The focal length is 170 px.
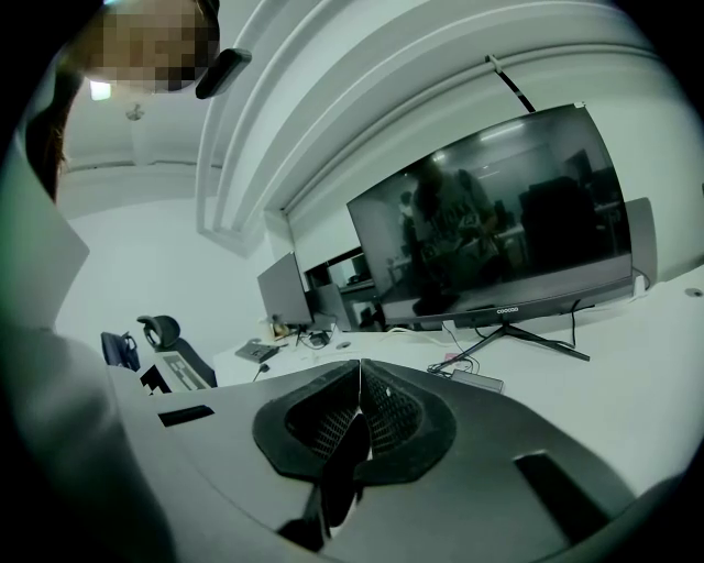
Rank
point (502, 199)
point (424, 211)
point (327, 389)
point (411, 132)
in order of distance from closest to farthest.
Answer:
point (327, 389) < point (502, 199) < point (424, 211) < point (411, 132)

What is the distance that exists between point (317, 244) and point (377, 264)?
2.805 ft

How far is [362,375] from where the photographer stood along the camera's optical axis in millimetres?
97

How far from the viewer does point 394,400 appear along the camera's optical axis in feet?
0.23

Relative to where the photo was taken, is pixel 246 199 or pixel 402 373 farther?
pixel 246 199

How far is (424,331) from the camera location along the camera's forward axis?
53.5 centimetres

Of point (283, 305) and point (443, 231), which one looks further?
point (283, 305)

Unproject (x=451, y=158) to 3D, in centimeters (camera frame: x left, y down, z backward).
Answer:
(-17.3, -23.6, -25.5)

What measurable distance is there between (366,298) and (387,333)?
0.47 m

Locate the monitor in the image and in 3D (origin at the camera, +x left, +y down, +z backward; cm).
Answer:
(495, 220), at (-24.2, -10.9, -24.3)

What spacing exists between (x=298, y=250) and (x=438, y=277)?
123.0 centimetres

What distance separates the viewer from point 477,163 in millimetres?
229

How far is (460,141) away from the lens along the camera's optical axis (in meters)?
0.23

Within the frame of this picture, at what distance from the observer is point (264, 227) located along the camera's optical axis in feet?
4.03

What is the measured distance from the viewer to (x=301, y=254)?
4.292 ft

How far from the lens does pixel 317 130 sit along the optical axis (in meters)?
0.68

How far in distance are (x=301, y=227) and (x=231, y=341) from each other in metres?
1.37

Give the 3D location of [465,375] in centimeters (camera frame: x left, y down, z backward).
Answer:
(-17.2, 15.8, -22.6)
